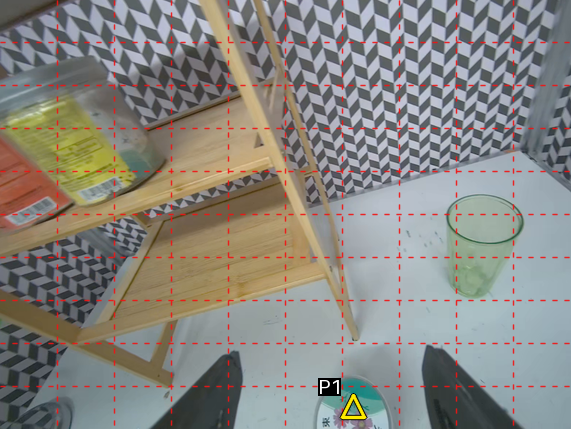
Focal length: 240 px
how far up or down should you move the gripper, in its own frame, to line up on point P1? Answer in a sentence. The gripper's vertical error to point P1, expressed in its own frame, is 18.5 centimetres down.
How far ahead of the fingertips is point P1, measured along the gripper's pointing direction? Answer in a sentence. The forward distance from the fingertips along the tool axis to point P1 is 8.5 centimetres.
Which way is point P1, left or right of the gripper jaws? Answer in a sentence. Relative to the gripper, point P1 is on the right.
